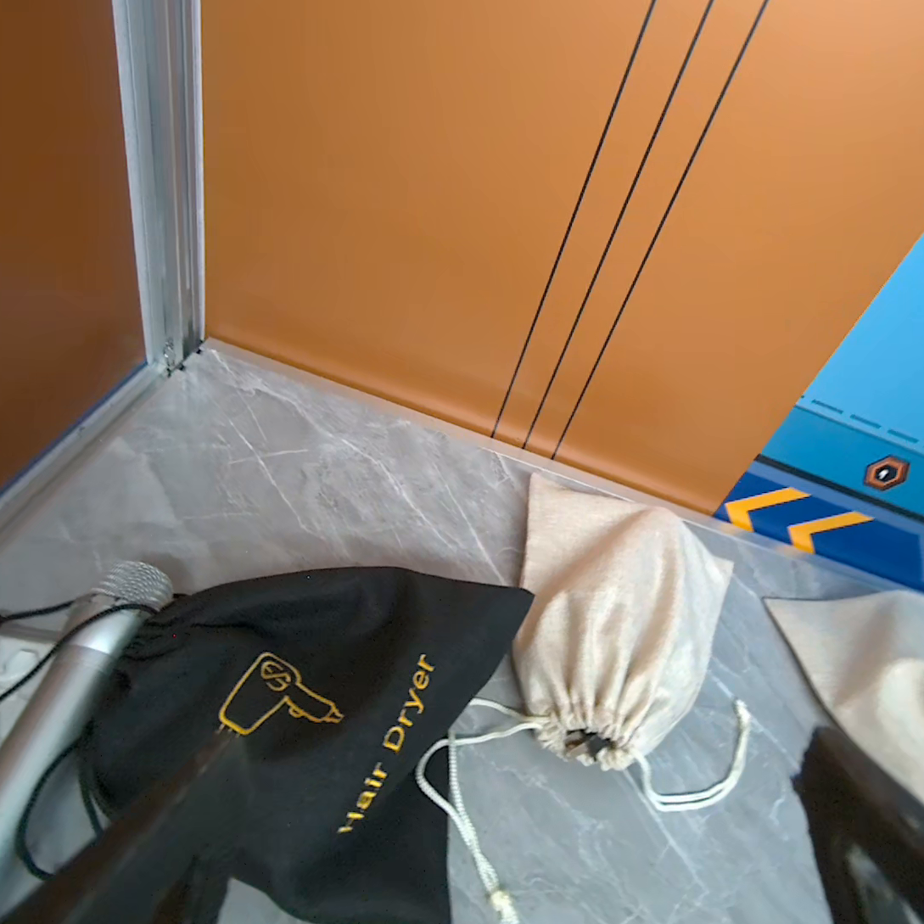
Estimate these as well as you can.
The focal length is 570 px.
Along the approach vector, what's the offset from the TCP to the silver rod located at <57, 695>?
14.2 centimetres from the fingertips.
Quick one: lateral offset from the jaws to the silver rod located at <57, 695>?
Maybe 24.0 centimetres left.
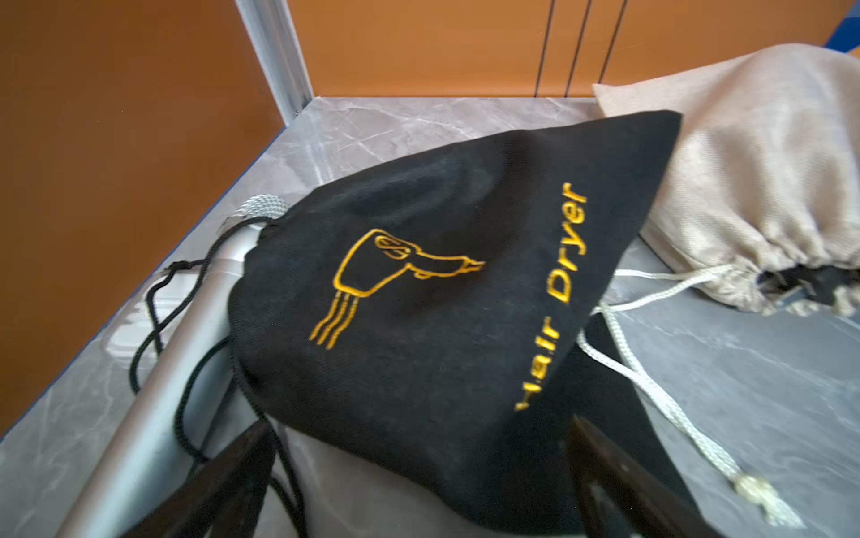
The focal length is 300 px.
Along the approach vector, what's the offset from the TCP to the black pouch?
2.9 centimetres from the fingertips.
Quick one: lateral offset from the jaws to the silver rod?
Maybe 11.2 centimetres left.
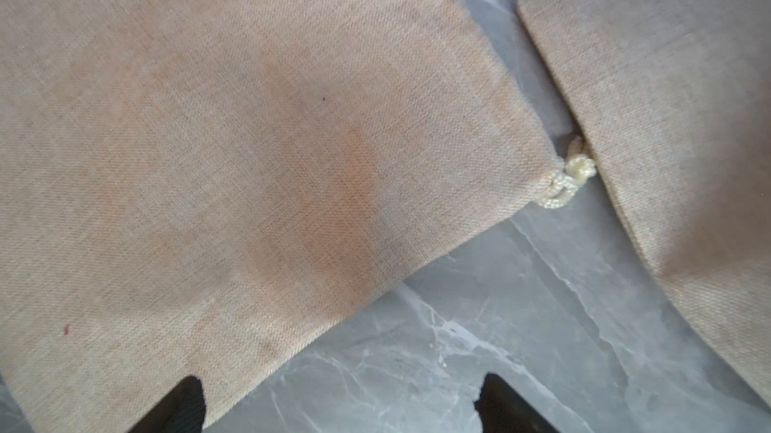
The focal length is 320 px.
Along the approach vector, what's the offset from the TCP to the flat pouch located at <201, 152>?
7.2 centimetres from the fingertips.
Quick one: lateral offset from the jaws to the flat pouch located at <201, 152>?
Maybe 6.1 centimetres left.
